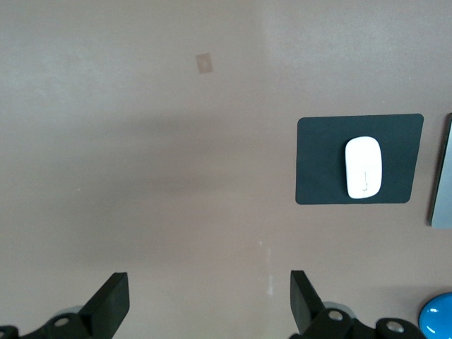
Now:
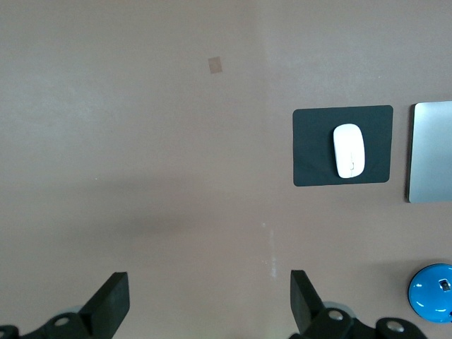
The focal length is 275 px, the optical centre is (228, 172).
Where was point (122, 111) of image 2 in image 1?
[100, 117]
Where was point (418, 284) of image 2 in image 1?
[432, 309]
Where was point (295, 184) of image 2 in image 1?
[297, 202]
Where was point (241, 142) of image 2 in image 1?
[236, 154]
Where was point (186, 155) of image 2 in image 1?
[174, 167]
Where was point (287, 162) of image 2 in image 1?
[288, 178]
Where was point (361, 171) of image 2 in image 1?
[376, 191]
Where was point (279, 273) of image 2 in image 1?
[276, 291]
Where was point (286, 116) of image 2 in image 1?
[289, 125]
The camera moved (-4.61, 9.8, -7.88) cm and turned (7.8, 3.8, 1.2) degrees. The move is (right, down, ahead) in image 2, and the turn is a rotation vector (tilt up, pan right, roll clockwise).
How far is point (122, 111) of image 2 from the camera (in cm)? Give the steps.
Match in image 1: (100, 117)
Lens distortion: small
Without the rotation = (100, 117) rotated by (-7.8, -3.8, -1.2) degrees = (79, 157)
Parallax in y = 157 − 111 = 46 px
Pixels from centre = 157 − 172 = -15 px
Depth = (focal length × move down − pixels from centre × move ahead) ÷ parallax = (275 × 9.8 − (-15) × (-7.88)) ÷ 46 = (2695 − 118.2) ÷ 46 = 2576.8 ÷ 46 = 56.0 cm
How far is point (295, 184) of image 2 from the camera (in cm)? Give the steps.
Match in image 1: (297, 202)
Lens distortion: small
Without the rotation = (297, 202) rotated by (-7.8, -3.8, -1.2) degrees = (280, 239)
Parallax in y = 239 − 184 = 55 px
Pixels from centre = 239 − 172 = 67 px
Depth = (focal length × move down − pixels from centre × move ahead) ÷ parallax = (275 × 9.8 − 67 × (-7.88)) ÷ 55 = (2695 − (-527.96)) ÷ 55 = 3222.96 ÷ 55 = 58.6 cm
